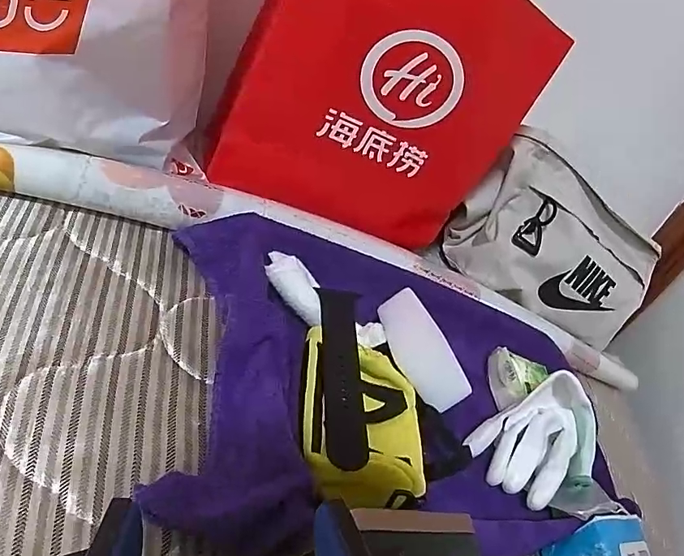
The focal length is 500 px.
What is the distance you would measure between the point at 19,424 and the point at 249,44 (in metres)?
0.308

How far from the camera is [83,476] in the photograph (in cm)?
18.0

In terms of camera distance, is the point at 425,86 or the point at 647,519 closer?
the point at 425,86

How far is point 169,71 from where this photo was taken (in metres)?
0.291

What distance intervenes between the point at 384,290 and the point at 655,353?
2.070ft

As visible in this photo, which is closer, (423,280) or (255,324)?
(255,324)

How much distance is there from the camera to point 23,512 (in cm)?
15.3

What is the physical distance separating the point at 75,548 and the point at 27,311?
13.0 centimetres

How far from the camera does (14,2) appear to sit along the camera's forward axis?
206mm

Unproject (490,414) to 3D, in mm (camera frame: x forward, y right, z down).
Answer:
(381, 123, 103)

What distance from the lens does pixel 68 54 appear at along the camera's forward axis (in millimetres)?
237

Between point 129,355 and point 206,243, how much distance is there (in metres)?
0.090

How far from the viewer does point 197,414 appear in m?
0.239

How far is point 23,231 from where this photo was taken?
0.262 m

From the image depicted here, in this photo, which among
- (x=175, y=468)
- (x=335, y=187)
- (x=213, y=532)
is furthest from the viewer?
(x=335, y=187)

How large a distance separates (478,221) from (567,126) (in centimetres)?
21.7

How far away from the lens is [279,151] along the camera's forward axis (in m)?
0.396

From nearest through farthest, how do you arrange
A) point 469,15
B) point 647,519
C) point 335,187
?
point 469,15, point 335,187, point 647,519

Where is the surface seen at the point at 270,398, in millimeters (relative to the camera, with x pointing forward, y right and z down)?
(224, -33, 55)

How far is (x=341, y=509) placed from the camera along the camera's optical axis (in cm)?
10.9

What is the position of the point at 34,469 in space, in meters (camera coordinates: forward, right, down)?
(0.169, -0.128, 0.078)

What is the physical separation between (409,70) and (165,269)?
0.239 m

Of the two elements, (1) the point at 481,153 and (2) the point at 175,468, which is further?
(1) the point at 481,153
